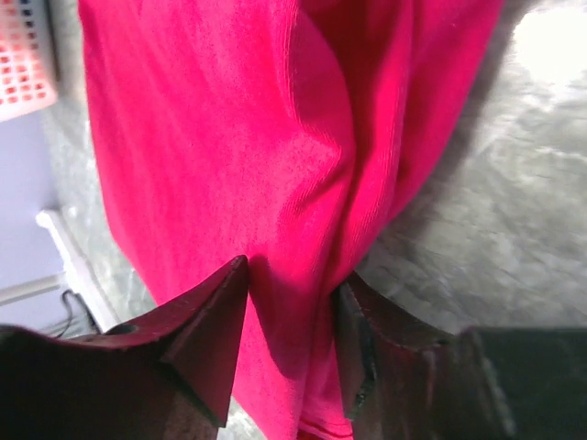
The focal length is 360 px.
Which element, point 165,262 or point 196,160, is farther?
point 165,262

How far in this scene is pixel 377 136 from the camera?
0.307 feet

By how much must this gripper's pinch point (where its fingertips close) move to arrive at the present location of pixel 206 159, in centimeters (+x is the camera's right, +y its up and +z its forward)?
(-3.5, 4.4, 0.5)

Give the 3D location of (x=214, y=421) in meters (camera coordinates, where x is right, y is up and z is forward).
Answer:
(-0.022, -0.052, 0.092)

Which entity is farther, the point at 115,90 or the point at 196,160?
the point at 115,90

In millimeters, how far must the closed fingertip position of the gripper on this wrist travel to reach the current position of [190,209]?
60

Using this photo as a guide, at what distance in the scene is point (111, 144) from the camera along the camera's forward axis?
0.716 feet

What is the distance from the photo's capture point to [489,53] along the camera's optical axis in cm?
8.9

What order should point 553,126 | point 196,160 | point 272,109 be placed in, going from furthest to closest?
point 196,160, point 272,109, point 553,126

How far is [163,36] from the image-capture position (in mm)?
143

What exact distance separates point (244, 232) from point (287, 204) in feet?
0.131

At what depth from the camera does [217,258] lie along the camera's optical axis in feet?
0.546

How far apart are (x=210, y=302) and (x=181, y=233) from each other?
104 mm

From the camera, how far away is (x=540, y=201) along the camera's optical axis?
9.0 cm

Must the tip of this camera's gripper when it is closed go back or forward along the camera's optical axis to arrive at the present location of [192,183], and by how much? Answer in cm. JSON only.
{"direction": "forward", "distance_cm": 2.0}

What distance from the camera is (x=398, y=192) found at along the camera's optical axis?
0.104 meters

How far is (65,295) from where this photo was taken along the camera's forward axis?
0.616 metres

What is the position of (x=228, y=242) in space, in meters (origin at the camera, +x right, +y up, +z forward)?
(-0.031, -0.010, 0.156)

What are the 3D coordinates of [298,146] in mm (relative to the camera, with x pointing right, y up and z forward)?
(-1, 21, 106)

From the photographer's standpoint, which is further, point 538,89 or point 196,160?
point 196,160

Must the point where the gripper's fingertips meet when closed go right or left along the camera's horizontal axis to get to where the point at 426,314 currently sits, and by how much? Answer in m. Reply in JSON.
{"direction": "right", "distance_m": 0.049}

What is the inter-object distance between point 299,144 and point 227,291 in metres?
0.048

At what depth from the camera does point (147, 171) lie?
0.653 ft

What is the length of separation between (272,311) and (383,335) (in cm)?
6.5

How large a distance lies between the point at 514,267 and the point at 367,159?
5.1 centimetres

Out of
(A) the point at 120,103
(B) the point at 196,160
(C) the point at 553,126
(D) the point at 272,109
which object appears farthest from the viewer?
(A) the point at 120,103

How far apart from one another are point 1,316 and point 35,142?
36.9 cm
